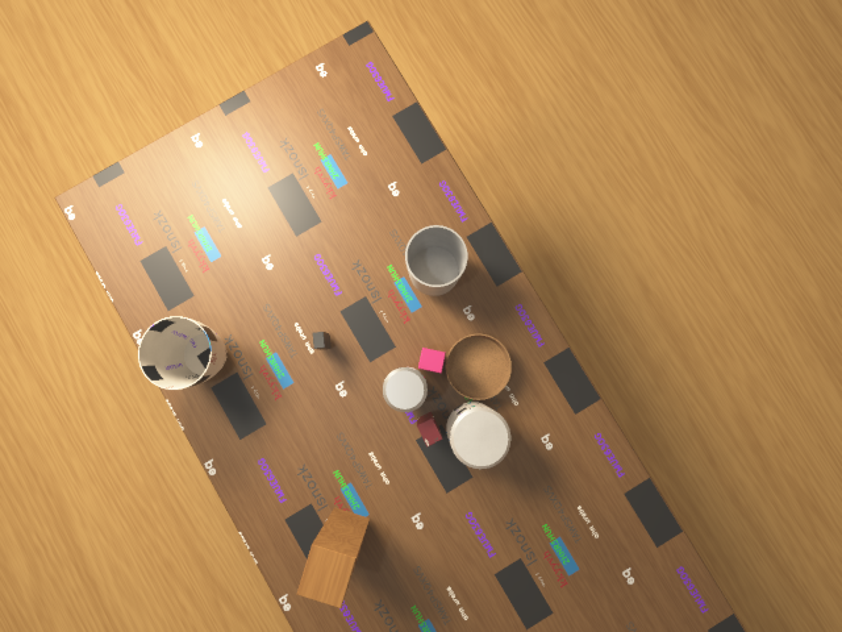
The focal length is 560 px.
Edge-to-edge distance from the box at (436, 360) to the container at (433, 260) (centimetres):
7.6
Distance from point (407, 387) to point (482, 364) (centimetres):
16.5
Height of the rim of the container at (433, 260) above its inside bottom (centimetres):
10.6
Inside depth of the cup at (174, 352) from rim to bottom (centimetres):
9.7
